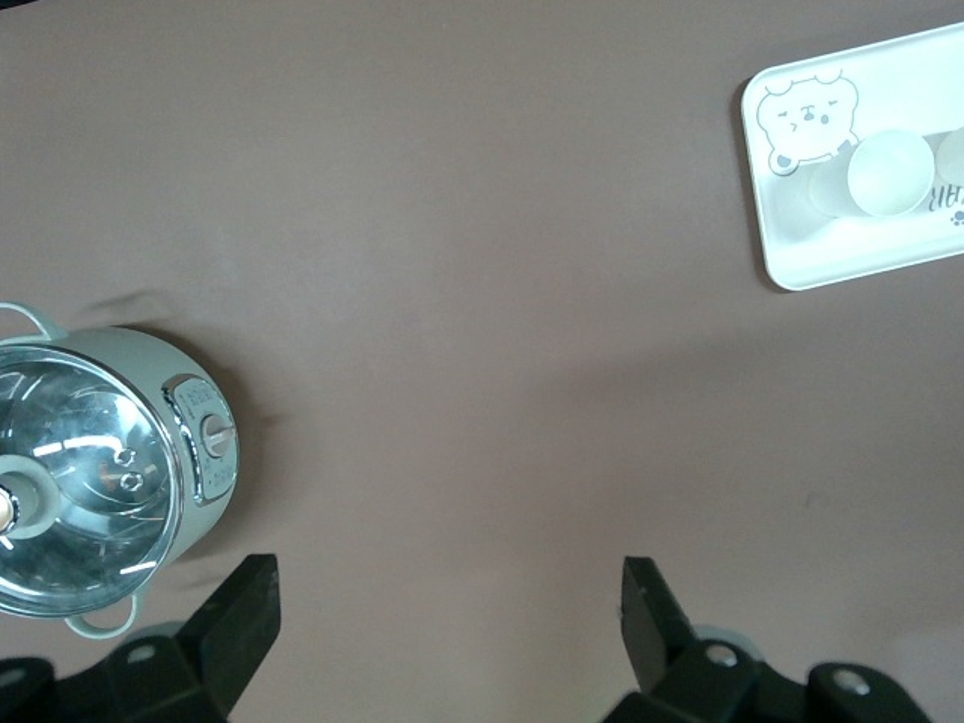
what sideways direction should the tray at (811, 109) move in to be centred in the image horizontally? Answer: left
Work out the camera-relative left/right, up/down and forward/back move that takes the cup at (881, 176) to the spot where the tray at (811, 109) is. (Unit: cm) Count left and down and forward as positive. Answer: +2.8, -8.9, +6.2
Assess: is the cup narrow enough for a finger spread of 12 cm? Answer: Yep.
